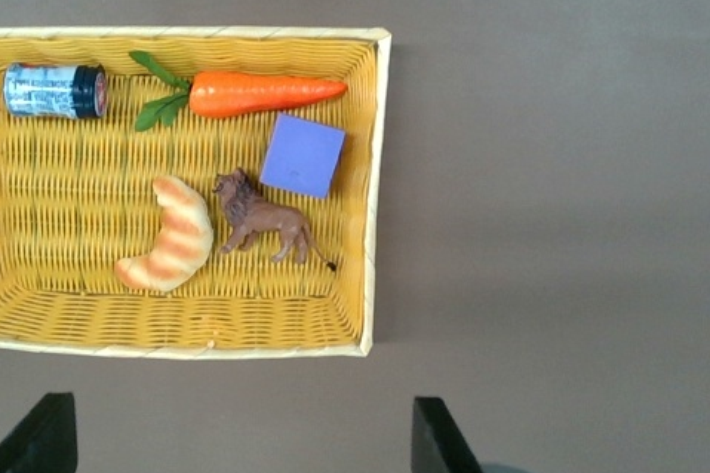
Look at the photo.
the purple block depth along approach from the jaw tips (millimeters)	339
fingertip advance needed to reach the carrot at (x=217, y=94) (millimeters)	364
the purple block left/right of gripper	right
left or right from the fingertips to the carrot at (x=217, y=94)	left
Image-frame vertical shift to point the jaws at the carrot at (x=217, y=94)	up
wrist frame vert delta from the gripper axis to the purple block (millimeters)	up 61
